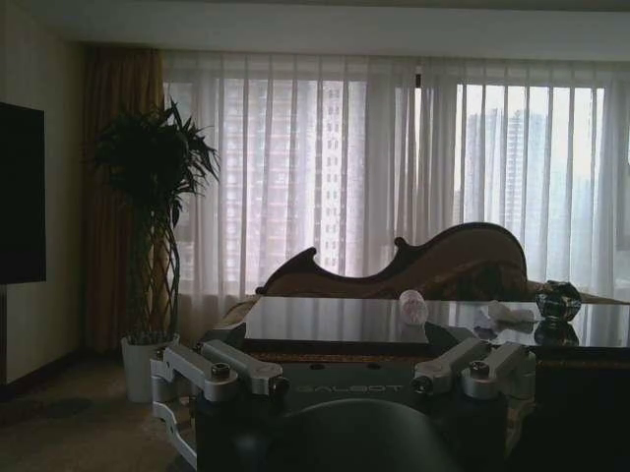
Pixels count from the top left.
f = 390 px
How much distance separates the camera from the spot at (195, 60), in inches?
115.2 in.
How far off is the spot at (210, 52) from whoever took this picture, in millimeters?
2921 mm.
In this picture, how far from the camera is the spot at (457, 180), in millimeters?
2996 mm.
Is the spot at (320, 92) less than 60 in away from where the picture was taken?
No.
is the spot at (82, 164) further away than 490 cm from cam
No.
